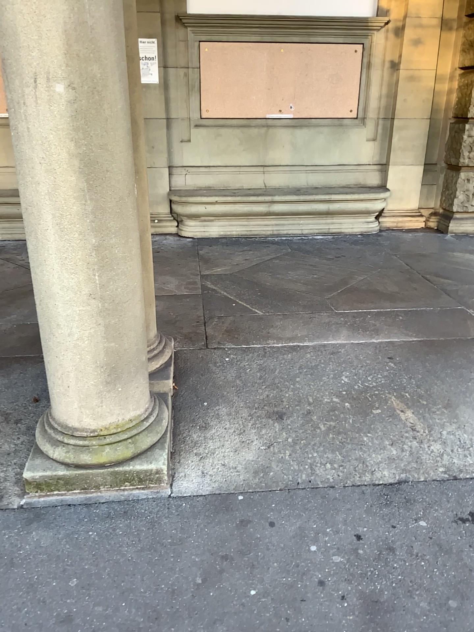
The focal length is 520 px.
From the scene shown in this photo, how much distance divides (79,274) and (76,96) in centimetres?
59

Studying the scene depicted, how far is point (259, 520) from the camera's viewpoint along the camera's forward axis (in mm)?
2002

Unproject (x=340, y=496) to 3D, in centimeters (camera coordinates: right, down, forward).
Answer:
(42, 76, 212)

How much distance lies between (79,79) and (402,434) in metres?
2.04

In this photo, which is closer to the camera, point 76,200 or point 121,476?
point 76,200

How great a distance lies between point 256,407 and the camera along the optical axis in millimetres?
2717

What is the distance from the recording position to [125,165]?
6.13 ft

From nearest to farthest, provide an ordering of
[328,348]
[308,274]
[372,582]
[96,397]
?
[372,582], [96,397], [328,348], [308,274]

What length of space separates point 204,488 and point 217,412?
55cm

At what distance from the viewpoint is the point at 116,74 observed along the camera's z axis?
173 cm

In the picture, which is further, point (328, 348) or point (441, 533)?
point (328, 348)

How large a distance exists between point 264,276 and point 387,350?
5.27 feet

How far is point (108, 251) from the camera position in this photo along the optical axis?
1896 millimetres

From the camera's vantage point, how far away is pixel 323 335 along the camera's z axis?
11.5 ft

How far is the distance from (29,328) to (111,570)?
2196 millimetres

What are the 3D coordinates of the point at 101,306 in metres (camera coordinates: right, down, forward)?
(-0.50, -0.01, 1.93)

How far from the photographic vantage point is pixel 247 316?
3.81 metres

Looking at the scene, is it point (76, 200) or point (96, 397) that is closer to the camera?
point (76, 200)

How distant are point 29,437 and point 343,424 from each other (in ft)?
5.01

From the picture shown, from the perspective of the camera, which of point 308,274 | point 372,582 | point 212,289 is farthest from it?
point 308,274

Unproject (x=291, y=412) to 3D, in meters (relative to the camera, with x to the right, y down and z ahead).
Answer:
(0.28, 0.53, 2.68)

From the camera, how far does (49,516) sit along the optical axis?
2020mm

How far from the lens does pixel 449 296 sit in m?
4.14
